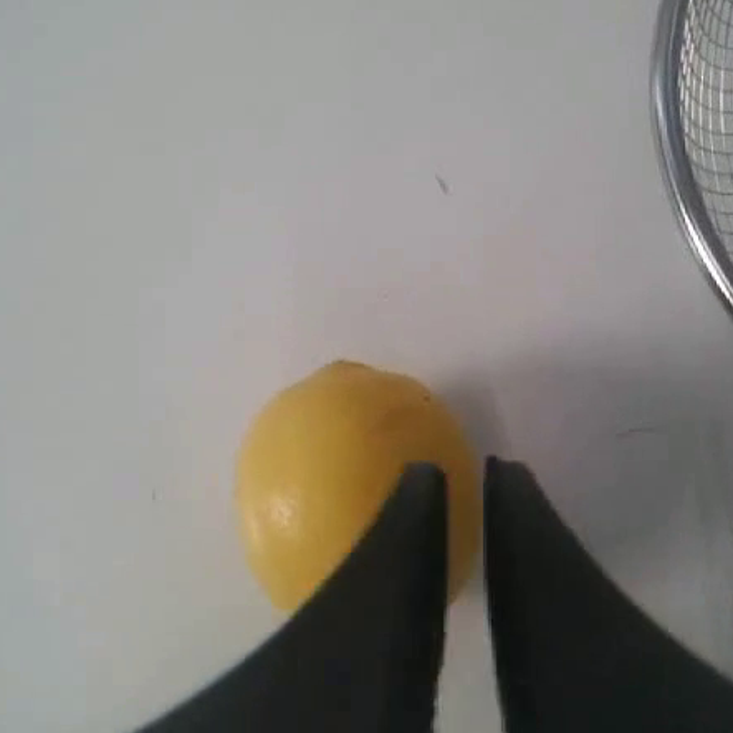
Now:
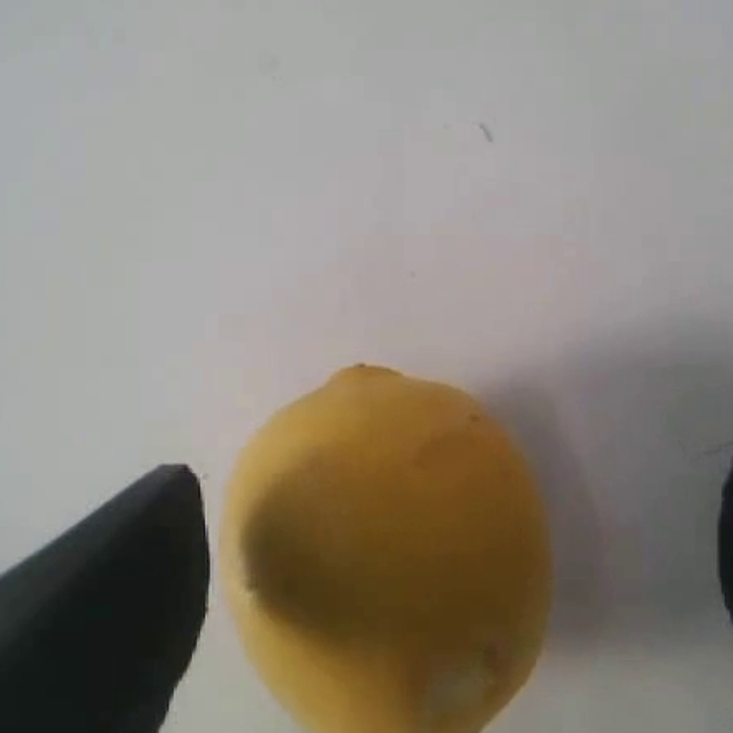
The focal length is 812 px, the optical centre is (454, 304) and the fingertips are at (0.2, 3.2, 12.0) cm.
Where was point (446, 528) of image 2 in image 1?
[398, 472]
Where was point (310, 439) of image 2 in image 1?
[300, 413]
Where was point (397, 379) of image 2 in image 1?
[368, 371]
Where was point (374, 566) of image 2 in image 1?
[344, 498]
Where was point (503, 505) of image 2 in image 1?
[443, 457]
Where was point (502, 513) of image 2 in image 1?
[441, 463]
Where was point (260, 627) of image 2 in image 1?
[259, 543]
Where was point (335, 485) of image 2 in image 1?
[317, 444]
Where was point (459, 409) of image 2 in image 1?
[414, 392]
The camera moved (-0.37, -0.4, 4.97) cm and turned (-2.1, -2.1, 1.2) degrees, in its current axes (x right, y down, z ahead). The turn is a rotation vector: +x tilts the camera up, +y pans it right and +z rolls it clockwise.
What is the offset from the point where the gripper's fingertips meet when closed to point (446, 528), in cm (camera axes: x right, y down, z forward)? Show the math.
Match in image 1: (398, 472)
Lens distortion: small
Corrected for the turn = (398, 472) rotated by (2.1, 2.1, -1.2) degrees = (431, 442)
Disparity in y = 442 - 528 = -86 px
Pixels from centre = 442 - 304 = 138 px
Depth = (focal length * move down - pixels from centre * move ahead) / disparity = (812 * (-0.4) - 138 * 4.97) / (-86) = (-324.8 - 685.86) / (-86) = -1010.66 / (-86) = 11.8 cm
Right of the camera = (x - centre x) * depth / focal length = (446 - 454) * 11.8 / 812 = -0.1 cm
Down from the camera = (y - centre y) * depth / focal length = (528 - 304) * 11.8 / 812 = 3.3 cm
From the fingertips = (right, down, depth) - fingertips = (-0.1, 3.3, 11.8) - (0.2, 3.2, 12.0) = (-0.3, 0.1, -0.2) cm
Is that point where the fingertips would close? yes
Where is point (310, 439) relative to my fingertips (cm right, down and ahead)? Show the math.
Match in image 1: (300, 413)
Lens distortion: small
Corrected for the turn = (300, 413) rotated by (2.1, 2.1, -1.2) degrees = (333, 385)
Disparity in y = 385 - 439 = -54 px
Pixels from centre = 385 - 304 = 81 px
Depth = (focal length * move down - pixels from centre * move ahead) / disparity = (812 * (-0.4) - 81 * 4.97) / (-54) = (-324.8 - 402.57) / (-54) = -727.37 / (-54) = 13.5 cm
Right of the camera = (x - centre x) * depth / focal length = (310 - 454) * 13.5 / 812 = -2.4 cm
Down from the camera = (y - centre y) * depth / focal length = (439 - 304) * 13.5 / 812 = 2.2 cm
From the fingertips = (right, down, depth) - fingertips = (-2.4, 2.2, 13.5) - (0.2, 3.2, 12.0) = (-2.6, -1.0, 1.5) cm
Is that point where the fingertips would close? no
